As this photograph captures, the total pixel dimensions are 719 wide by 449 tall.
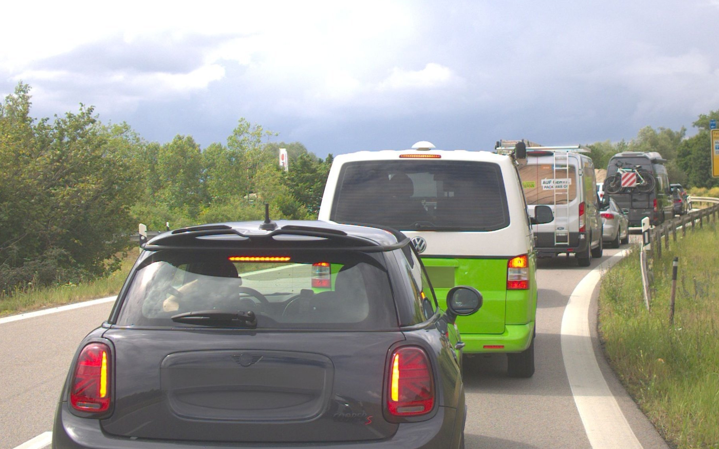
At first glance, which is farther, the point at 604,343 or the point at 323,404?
the point at 604,343

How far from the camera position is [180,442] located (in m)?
5.26

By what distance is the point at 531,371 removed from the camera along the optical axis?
443 inches

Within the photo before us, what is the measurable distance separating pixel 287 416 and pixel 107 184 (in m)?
26.3

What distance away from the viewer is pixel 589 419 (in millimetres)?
9546

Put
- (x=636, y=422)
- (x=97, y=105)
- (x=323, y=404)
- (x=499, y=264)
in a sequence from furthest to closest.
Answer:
(x=97, y=105) → (x=499, y=264) → (x=636, y=422) → (x=323, y=404)

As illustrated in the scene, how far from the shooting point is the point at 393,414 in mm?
5212

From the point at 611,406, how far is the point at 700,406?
689 millimetres

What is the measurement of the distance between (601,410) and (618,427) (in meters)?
0.66

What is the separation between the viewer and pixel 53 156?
29393 millimetres

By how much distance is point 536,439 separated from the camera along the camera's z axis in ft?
28.8

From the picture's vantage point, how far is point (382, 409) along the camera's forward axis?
17.3 ft

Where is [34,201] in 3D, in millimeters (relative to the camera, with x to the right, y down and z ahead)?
(-7057, -496, 29500)

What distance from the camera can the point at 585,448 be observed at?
8.54 m

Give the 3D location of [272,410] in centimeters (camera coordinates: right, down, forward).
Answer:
(-34, 72, 526)

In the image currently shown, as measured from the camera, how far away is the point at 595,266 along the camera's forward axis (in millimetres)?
28841

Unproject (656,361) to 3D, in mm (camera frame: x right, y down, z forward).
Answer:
(2731, 1254, 12472)

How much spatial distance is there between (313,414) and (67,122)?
1134 inches

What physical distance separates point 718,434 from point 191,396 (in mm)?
4556

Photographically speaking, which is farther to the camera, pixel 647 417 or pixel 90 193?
pixel 90 193

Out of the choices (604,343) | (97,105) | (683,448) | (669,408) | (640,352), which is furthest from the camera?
(97,105)

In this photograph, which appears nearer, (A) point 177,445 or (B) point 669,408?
(A) point 177,445

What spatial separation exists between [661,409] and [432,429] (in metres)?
5.16
